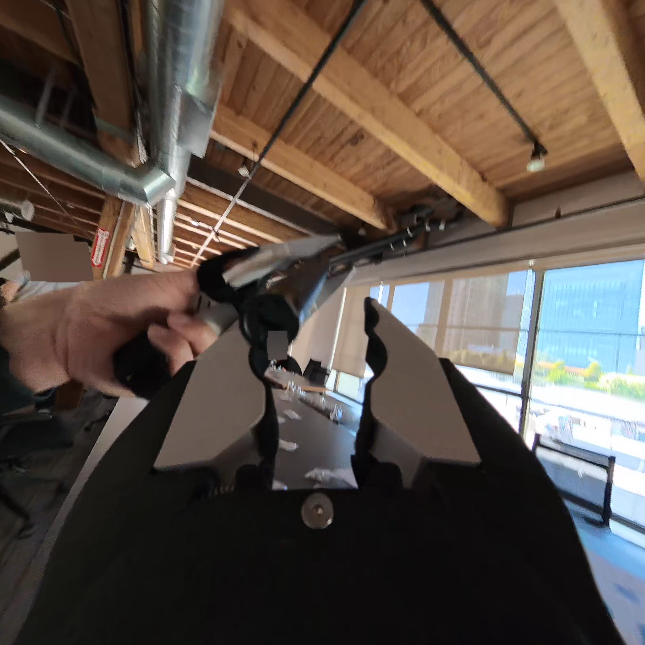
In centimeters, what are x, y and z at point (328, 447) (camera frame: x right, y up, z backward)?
(1.4, -29.2, -63.0)

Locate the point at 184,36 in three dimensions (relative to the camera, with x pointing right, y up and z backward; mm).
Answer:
(-742, 1543, -1460)

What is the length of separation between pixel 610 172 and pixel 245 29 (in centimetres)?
343.2

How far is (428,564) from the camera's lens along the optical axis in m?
0.044

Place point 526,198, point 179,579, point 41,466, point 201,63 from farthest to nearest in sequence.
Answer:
point 526,198 → point 41,466 → point 201,63 → point 179,579

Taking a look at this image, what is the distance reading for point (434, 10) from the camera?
1.618 m

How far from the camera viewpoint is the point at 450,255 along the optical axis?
13.108ft

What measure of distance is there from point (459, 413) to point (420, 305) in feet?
15.761

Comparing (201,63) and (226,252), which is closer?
(226,252)

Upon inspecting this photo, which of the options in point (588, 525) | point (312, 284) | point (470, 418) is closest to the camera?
point (470, 418)

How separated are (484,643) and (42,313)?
22.2 cm

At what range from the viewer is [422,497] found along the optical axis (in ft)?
0.171

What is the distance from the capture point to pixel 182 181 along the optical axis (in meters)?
3.137

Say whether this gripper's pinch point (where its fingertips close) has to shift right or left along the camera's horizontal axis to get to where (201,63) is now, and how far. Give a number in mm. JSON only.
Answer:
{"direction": "left", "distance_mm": 743}

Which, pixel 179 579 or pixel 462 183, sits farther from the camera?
pixel 462 183

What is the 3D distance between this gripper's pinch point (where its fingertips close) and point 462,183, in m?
3.339

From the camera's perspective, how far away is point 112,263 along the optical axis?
3.316 m

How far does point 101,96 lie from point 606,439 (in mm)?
5270

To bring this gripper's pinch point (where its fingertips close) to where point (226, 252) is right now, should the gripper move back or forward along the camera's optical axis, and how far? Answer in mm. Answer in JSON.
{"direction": "forward", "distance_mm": 44}

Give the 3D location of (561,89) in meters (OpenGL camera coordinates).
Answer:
(1.757, 1.713, -1.989)

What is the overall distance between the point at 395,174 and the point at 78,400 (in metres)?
4.000

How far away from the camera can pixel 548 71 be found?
1.897m

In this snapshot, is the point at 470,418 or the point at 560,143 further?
the point at 560,143

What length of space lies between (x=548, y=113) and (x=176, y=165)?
333.4 centimetres

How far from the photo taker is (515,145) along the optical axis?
8.305 ft

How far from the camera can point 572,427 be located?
274.2cm

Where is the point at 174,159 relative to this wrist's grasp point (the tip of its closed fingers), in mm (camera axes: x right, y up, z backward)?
(-1429, 1561, -2464)
